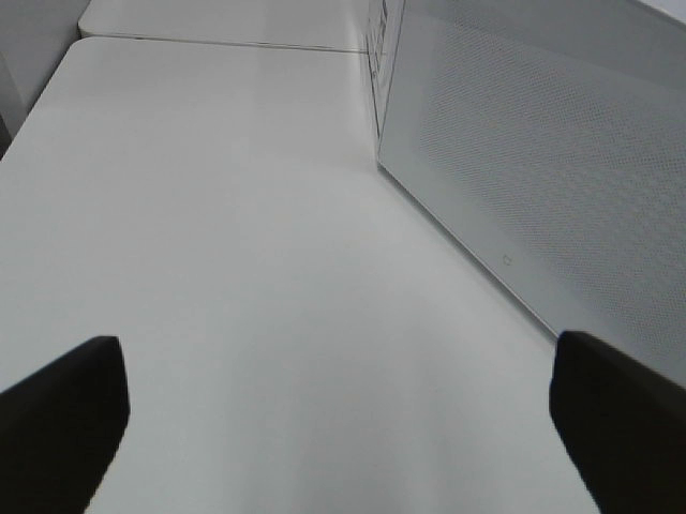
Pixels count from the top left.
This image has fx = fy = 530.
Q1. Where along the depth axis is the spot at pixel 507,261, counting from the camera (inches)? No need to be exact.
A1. 17in

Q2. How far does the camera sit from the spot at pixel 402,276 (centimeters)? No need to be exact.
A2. 46cm

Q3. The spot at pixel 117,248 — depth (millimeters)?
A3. 456mm

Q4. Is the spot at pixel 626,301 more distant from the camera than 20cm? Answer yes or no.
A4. yes

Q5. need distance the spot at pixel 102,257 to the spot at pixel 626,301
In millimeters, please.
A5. 400mm

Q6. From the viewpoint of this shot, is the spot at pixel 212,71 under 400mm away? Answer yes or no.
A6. no

